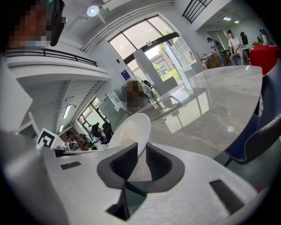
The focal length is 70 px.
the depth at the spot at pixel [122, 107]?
Approximately 2.989 m.
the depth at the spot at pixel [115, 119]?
Approximately 3.179 m.
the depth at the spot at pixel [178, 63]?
Approximately 2.733 m.
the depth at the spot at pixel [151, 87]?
Approximately 2.918 m.
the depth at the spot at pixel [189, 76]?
Approximately 2.187 m.
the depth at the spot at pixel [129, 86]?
Approximately 2.797 m.
